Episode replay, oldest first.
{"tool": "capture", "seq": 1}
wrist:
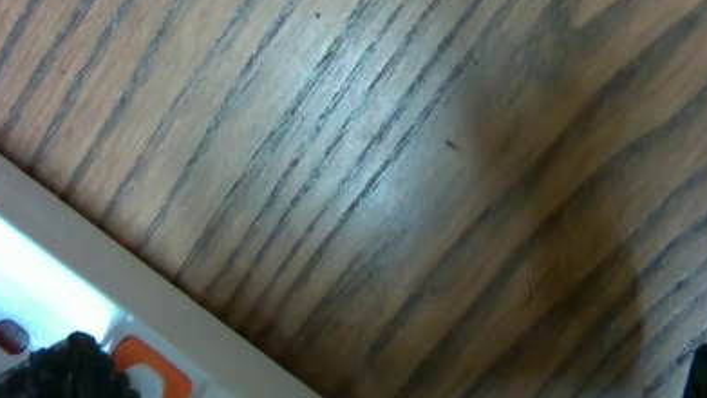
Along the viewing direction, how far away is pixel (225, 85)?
11.9 cm

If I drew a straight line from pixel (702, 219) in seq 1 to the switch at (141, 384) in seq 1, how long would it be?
10.4 cm

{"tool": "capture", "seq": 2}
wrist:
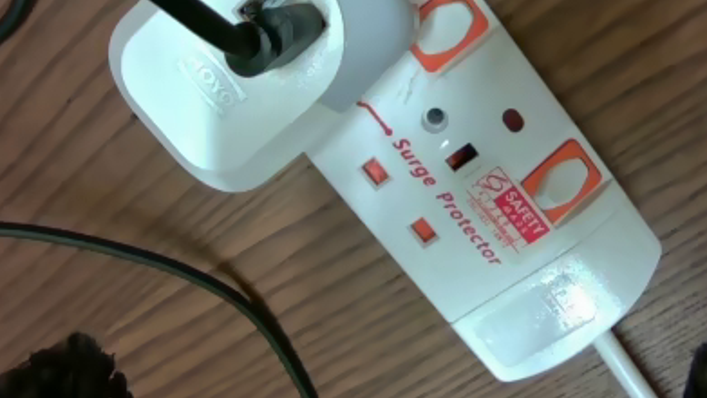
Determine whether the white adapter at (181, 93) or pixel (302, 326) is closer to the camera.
the white adapter at (181, 93)

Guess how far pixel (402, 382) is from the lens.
22.0 cm

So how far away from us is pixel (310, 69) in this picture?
12.3 cm

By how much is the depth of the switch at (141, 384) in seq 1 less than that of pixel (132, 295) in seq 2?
11.9 cm

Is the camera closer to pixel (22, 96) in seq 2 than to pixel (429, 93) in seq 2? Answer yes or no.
no

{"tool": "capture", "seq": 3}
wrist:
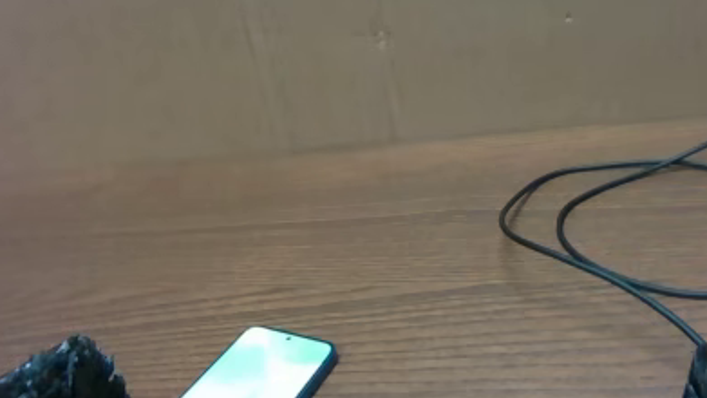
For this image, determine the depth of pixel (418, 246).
47.3 cm

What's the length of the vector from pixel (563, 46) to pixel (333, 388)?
39.0 cm

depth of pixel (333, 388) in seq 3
36.3 cm

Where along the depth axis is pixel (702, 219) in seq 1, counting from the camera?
10.3 cm

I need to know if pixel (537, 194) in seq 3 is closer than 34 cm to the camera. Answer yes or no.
no

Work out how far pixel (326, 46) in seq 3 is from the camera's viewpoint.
62.7 cm

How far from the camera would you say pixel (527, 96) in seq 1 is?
10.7 cm

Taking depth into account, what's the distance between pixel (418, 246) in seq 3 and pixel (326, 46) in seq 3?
26.8 cm

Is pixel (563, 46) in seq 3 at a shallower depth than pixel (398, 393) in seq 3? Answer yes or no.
no

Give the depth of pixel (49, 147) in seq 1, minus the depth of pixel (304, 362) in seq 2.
-9.4 cm

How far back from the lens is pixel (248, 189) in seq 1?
12.1 cm

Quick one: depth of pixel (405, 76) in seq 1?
11.1 cm

